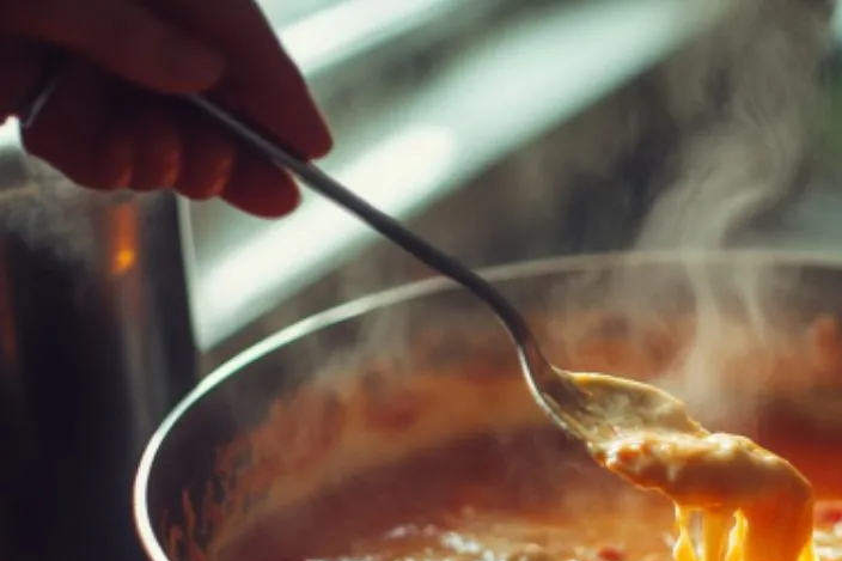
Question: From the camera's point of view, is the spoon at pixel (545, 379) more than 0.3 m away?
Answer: Yes

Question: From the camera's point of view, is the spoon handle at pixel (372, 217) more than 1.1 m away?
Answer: No

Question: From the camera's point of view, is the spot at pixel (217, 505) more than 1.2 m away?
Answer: No

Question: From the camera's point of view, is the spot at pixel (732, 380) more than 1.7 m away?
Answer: No

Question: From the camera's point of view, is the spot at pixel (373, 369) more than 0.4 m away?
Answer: Yes

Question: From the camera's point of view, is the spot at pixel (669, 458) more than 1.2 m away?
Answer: No

